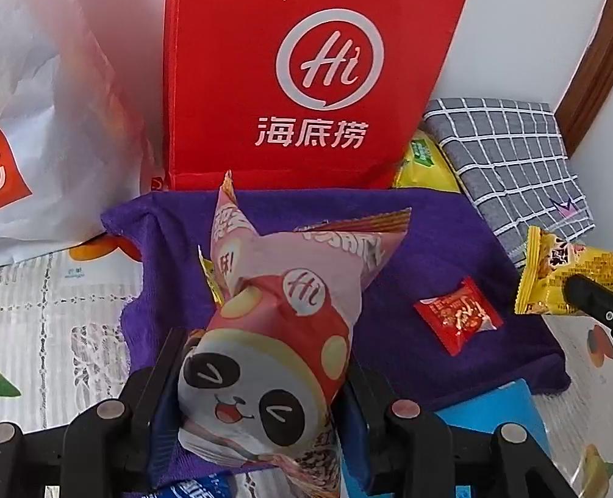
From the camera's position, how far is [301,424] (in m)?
0.080

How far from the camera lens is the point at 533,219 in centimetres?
41.3

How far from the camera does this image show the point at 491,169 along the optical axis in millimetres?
421

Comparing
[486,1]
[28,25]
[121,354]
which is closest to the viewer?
[28,25]

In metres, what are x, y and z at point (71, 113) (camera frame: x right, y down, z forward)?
(-0.138, -0.082, 0.181)

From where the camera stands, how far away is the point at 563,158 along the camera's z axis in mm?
536

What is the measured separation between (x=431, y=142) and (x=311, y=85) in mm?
217

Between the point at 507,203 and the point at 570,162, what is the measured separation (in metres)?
0.379

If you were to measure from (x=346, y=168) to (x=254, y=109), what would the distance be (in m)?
0.110

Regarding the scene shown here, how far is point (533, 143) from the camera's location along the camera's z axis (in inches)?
19.35

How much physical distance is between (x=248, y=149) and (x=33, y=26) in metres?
0.187

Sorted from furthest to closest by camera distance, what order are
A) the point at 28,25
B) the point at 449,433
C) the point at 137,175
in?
the point at 137,175
the point at 28,25
the point at 449,433

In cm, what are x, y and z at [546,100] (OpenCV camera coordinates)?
(44.3, -25.9, 53.7)

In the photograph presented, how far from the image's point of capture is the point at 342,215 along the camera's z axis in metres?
0.347

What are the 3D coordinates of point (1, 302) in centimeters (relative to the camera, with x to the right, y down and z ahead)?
(-23.0, 4.3, 21.4)

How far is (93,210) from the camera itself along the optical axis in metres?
0.248

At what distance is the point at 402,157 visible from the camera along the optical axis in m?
0.362

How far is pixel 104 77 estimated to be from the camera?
0.712ft

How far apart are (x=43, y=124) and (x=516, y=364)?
0.402 m

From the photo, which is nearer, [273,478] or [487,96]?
[273,478]

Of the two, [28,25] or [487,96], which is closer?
[28,25]

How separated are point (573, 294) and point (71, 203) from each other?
1.111 feet

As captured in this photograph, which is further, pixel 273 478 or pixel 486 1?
pixel 486 1
